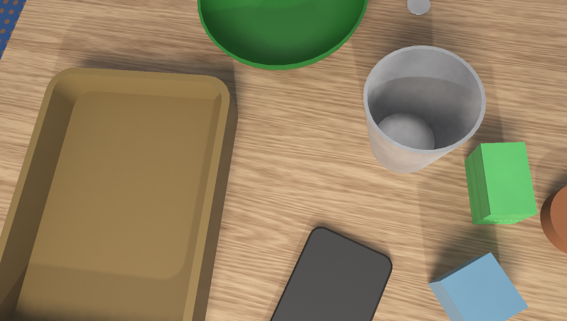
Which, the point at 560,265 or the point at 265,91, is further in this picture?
the point at 265,91

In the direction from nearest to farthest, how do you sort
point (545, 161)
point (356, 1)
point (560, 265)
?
point (560, 265), point (545, 161), point (356, 1)

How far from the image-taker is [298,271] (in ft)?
1.268

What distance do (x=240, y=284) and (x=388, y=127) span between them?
20.2cm

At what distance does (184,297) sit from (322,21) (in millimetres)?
308

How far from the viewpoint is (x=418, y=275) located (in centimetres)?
38.4

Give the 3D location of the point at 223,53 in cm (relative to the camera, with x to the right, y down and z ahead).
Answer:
(-6.4, -11.5, 47.2)

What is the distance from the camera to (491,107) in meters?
0.425

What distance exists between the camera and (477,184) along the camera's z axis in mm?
378

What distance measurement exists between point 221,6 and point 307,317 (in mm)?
321

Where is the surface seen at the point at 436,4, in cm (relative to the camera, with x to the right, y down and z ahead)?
(16.1, -16.4, 46.5)

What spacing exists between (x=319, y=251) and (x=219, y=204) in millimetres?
100

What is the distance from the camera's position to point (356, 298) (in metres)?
0.375

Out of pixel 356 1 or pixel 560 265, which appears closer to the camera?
pixel 560 265

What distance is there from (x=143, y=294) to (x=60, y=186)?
5.55 inches

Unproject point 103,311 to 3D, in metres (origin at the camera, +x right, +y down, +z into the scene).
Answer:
(-0.162, 0.136, 0.397)

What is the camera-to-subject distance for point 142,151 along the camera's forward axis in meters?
0.442

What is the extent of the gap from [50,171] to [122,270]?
0.126 meters

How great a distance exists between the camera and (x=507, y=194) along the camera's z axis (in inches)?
13.86

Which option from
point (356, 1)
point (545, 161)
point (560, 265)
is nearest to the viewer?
point (560, 265)

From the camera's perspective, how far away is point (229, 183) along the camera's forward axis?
0.426 m

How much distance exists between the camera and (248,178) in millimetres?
426
